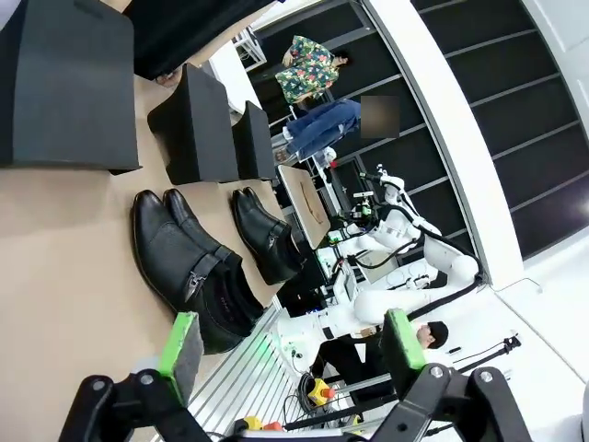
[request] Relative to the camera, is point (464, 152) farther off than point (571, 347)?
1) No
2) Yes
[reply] 2)
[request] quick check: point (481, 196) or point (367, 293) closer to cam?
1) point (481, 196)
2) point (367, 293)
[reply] 2)
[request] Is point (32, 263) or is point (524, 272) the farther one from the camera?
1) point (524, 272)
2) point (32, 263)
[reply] 1)
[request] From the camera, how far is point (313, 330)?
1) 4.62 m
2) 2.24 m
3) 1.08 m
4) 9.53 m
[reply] 3)
